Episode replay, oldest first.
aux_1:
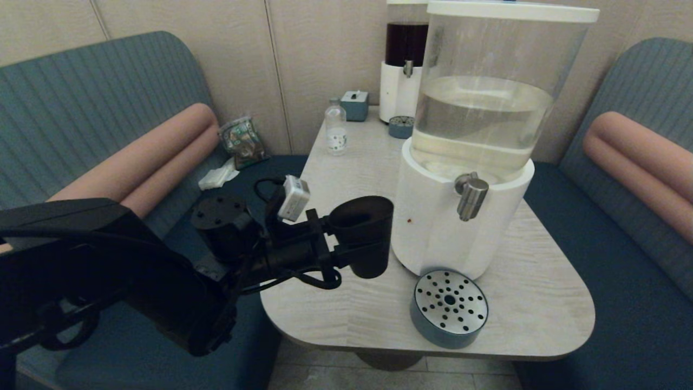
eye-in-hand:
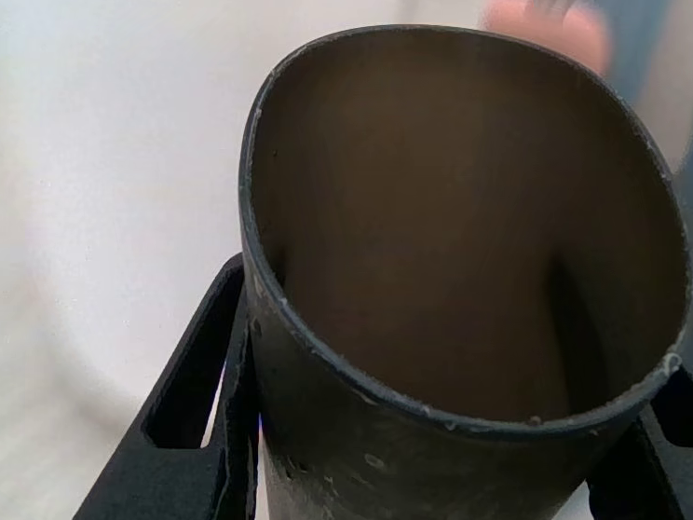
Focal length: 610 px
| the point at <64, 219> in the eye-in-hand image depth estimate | 249 mm |
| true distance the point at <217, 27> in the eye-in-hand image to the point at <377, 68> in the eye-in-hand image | 97 mm |
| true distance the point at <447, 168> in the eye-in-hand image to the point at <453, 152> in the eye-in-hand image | 4 mm |
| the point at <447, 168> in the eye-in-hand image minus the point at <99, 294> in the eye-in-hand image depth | -130 mm |
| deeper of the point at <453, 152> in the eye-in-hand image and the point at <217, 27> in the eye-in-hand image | The point at <217, 27> in the eye-in-hand image |
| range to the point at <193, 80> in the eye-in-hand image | 205 mm |
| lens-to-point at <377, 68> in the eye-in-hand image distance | 120 mm |
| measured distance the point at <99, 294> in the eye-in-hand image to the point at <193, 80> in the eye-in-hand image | 109 mm |
